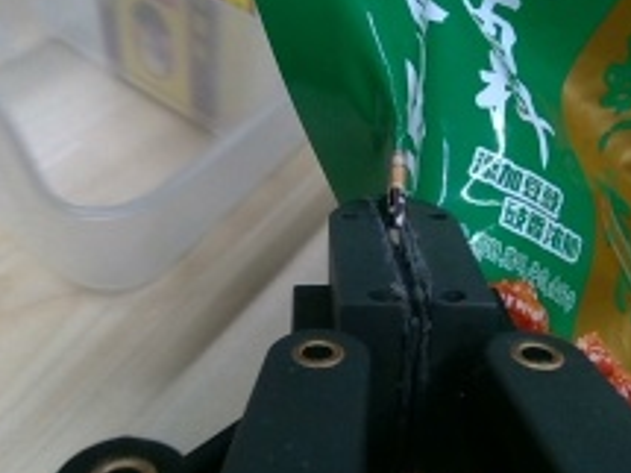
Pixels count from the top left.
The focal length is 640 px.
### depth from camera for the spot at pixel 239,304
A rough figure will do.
21 cm.

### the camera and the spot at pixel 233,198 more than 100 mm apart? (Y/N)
Y.

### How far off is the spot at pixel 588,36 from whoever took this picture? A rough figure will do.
Roughly 14 cm.

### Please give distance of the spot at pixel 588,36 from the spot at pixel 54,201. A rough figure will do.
Best guess: 13 cm.

